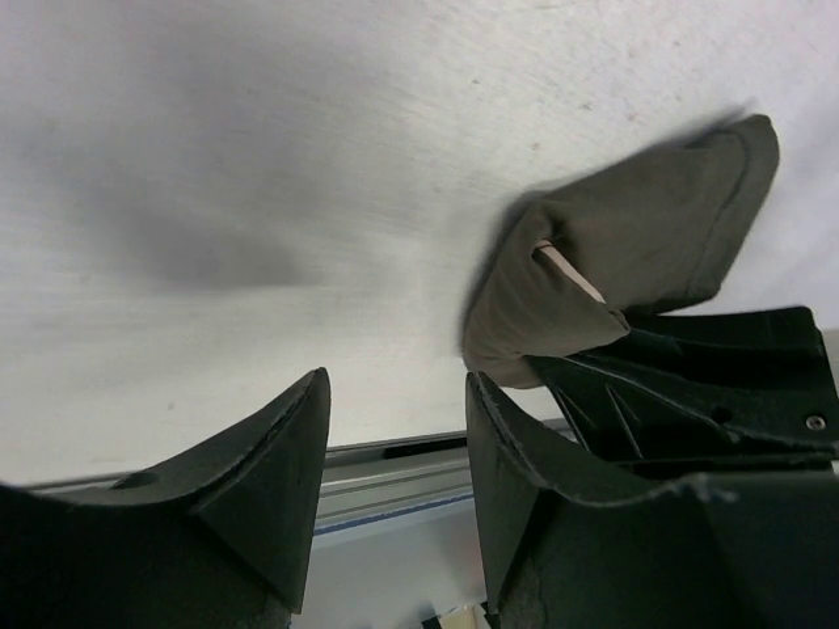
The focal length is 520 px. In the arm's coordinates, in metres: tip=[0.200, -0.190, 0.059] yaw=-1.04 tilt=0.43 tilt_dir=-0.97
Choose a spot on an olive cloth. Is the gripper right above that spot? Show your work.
Olive cloth: at (645, 235)
Going straight down, the gripper lands at: (347, 276)
Error right in the image ≈ 0.120 m
Error up in the image ≈ -0.009 m, after correcting for the viewing angle (in raw pixels, the point is above the landing spot)
Image right, in the arm's axes = (cos(yaw), sin(yaw)) = (cos(-1.04), sin(-1.04)) = (0.506, -0.862)
Image up, in the arm's axes = (-sin(yaw), cos(yaw)) = (0.862, 0.506)
Move = error right · image right + error up · image up = 0.120 · (0.506, -0.862) + (-0.009) · (0.862, 0.506) = (0.053, -0.108) m
New position = tip + move = (0.200, -0.190) + (0.053, -0.108) = (0.253, -0.298) m
Length of the move = √(0.053² + (-0.108)²) = 0.120 m
Lined up (within 0.02 m)? 0.120 ≥ 0.02, so no
